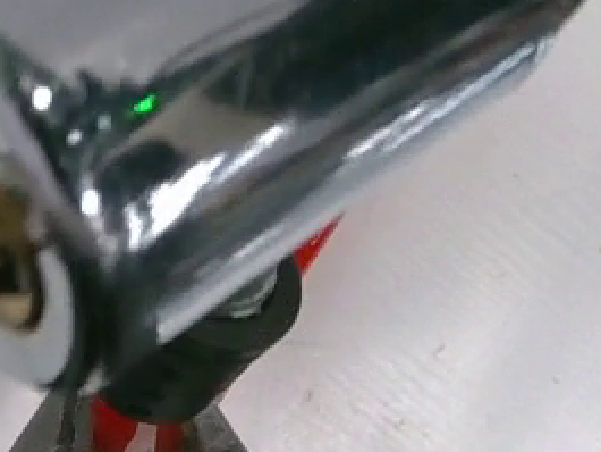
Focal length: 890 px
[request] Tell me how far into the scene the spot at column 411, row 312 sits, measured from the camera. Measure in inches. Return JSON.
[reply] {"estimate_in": 11.1}
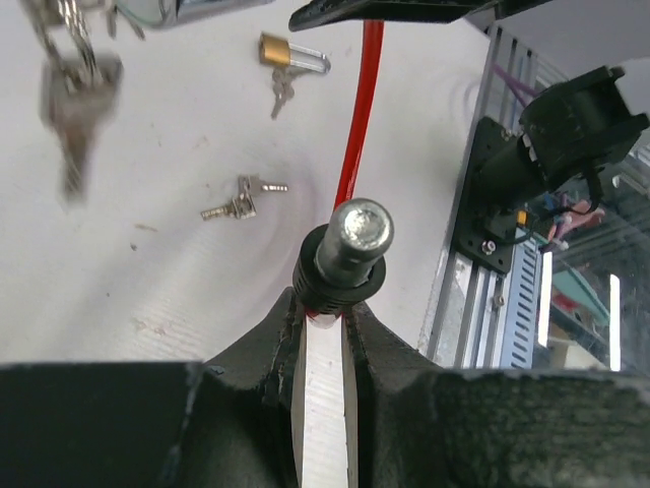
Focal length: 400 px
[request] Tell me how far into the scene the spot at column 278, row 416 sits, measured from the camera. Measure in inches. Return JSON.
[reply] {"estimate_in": 2.5}
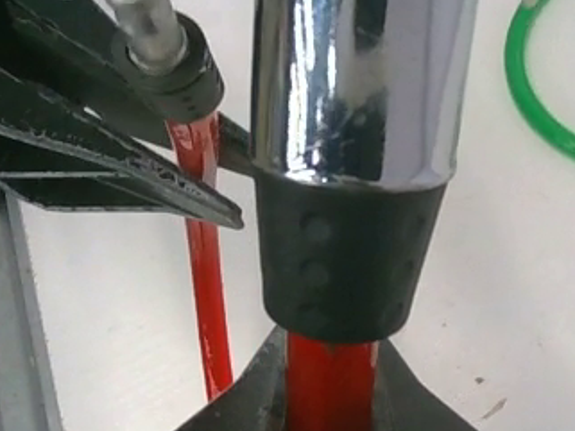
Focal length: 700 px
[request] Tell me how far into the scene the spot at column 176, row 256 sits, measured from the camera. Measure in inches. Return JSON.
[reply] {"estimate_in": 17.4}
